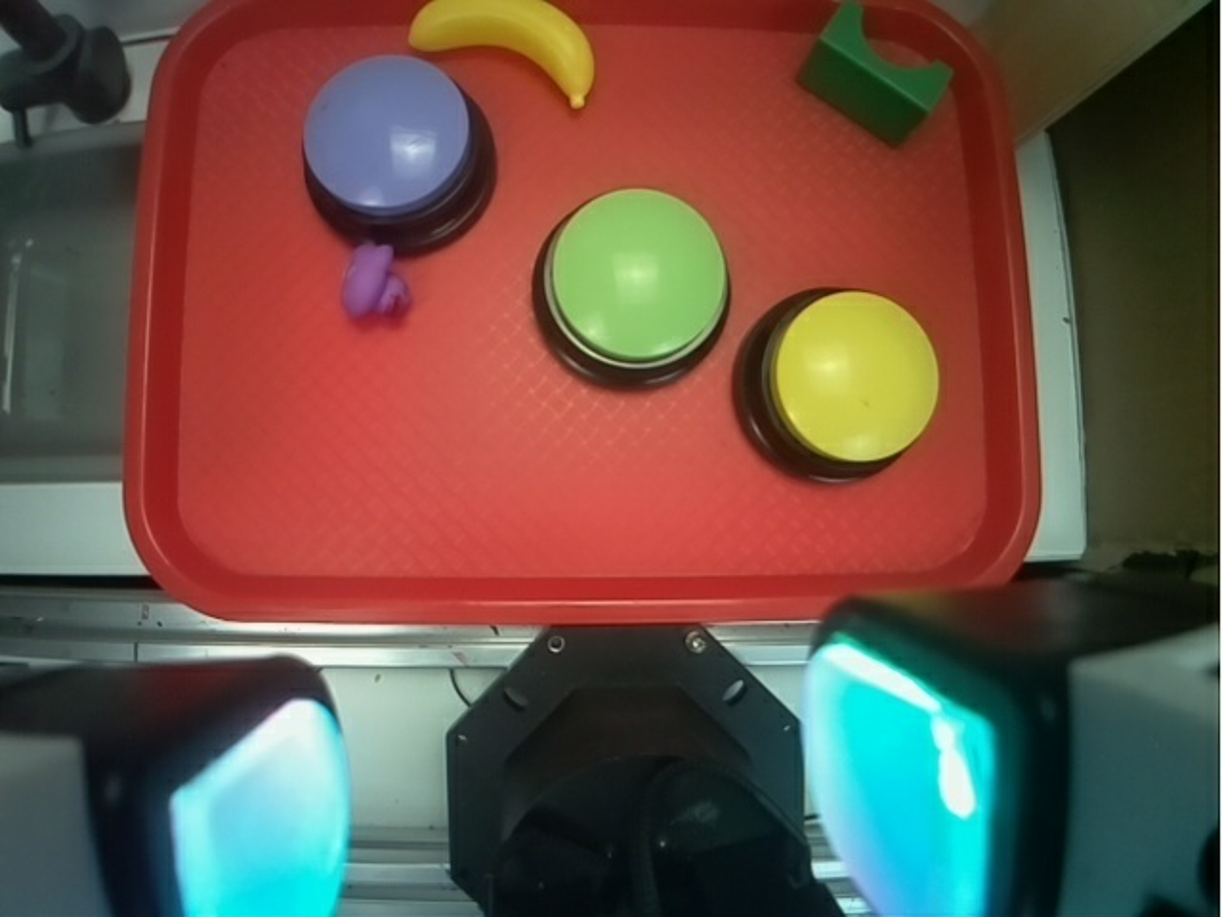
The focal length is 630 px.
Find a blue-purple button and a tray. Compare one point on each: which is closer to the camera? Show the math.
Blue-purple button: pixel (386, 132), depth ≈ 25.4 cm
Tray: pixel (476, 497), depth ≈ 28.1 cm
Depths: 25.4 < 28.1
Closer: blue-purple button
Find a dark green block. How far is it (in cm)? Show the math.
Pixel: (873, 77)
Opposite edges: (820, 37), (929, 115)
Size in the image = √((929 - 820)² + (115 - 37)²) = 134 px
True size ≈ 6.0 cm
Depth = focal length · true size / size in the image = 630 · 6.0 / 134 = 28.2 cm
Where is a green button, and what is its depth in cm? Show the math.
Pixel: (636, 276)
Opposite edges: (550, 276), (726, 276)
Size in the image = 726 - 550 = 176 px
True size ≈ 7.2 cm
Depth = focal length · true size / size in the image = 630 · 7.2 / 176 = 25.8 cm
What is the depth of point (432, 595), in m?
0.269
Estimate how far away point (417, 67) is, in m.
0.258
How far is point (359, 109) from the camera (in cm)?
25.4
